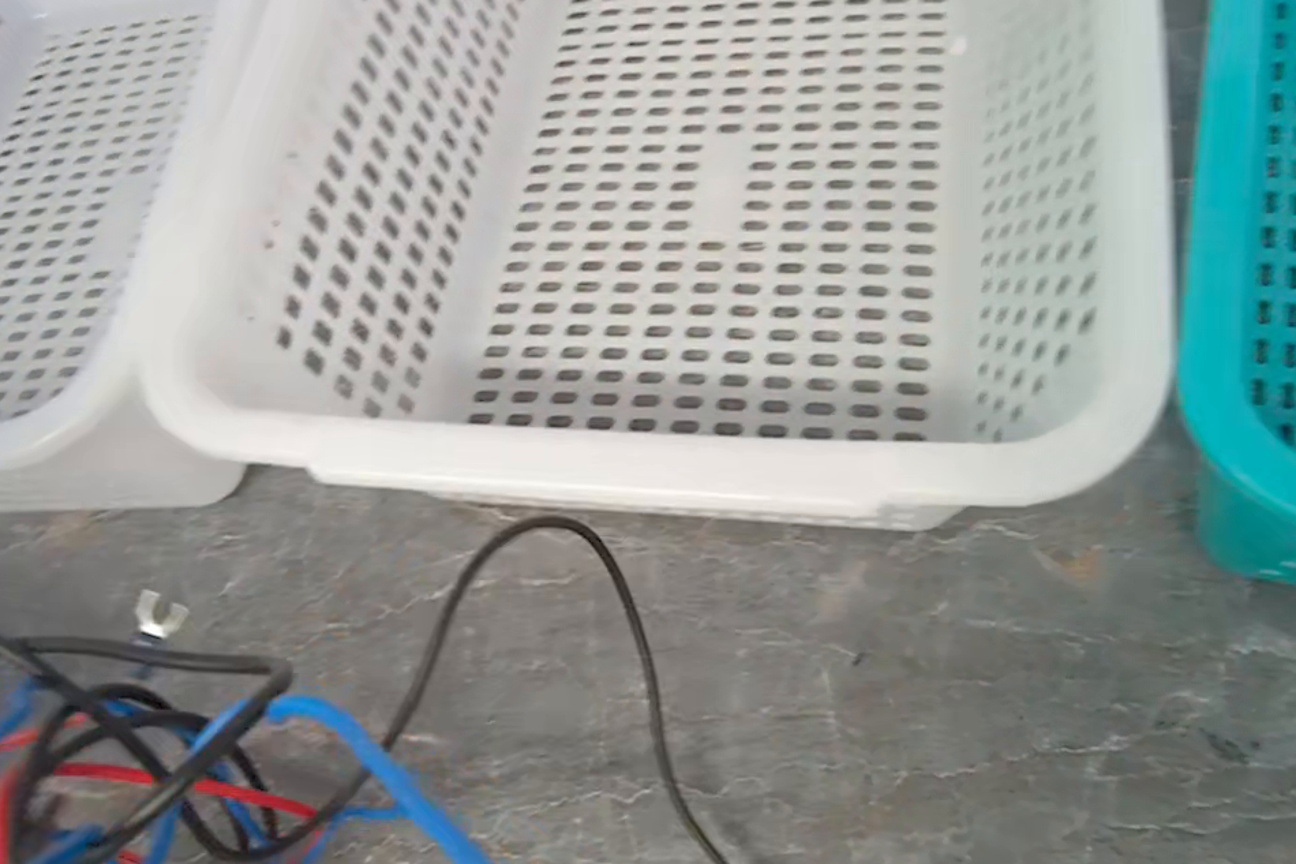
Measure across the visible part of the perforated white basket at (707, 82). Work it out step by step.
True size ≈ 26.3 cm
Opposite edges: (216, 149), (1167, 149)
Size in the image = 1167 − 216 = 951 px
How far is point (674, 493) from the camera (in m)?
0.210
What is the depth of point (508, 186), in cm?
38.5
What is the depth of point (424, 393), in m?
0.342
